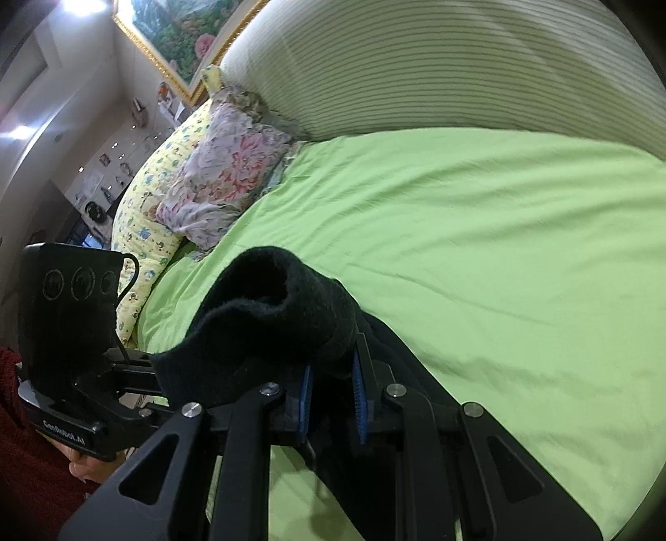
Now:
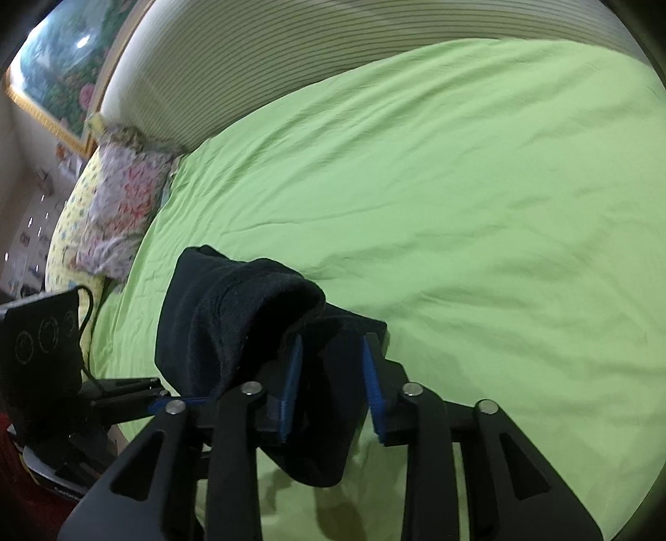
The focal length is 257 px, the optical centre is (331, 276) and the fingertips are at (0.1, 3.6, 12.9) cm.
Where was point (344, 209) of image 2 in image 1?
[502, 306]
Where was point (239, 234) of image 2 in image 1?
[371, 276]
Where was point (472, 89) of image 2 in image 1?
[637, 218]
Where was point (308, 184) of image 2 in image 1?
[468, 256]
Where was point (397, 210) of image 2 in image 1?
[553, 334]
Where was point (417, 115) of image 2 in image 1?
[588, 226]
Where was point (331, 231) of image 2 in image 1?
[485, 326]
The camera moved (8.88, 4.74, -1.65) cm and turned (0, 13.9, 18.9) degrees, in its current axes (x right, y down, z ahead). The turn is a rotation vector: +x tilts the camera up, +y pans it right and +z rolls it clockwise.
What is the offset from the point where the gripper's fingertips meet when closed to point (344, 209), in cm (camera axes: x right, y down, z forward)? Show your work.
Same point in image 1: (502, 306)
Lens distortion: too large to triangulate
Depth ≈ 23.5 cm
Right of the camera = (x - centre x) · depth / focal length = (344 - 331) · 23.5 / 257 = 1.2 cm
Down from the camera = (y - centre y) · depth / focal length = (209 - 276) · 23.5 / 257 = -6.1 cm
Offset = (right, down, depth) - fingertips = (1.2, -6.1, 23.5) - (0.1, 3.6, 12.9) = (1.1, -9.7, 10.6) cm
If I closed now, would that point be between the fingertips? no
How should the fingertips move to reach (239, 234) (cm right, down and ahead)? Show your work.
Same point in image 1: (371, 276)
Lens distortion: too large to triangulate
Depth ≈ 29.7 cm
Right of the camera ≈ -11.3 cm
Down from the camera ≈ -5.0 cm
Offset = (right, down, depth) - fingertips = (-11.3, -5.0, 29.7) - (0.1, 3.6, 12.9) = (-11.4, -8.6, 16.8) cm
If I closed now, would that point be between the fingertips? no
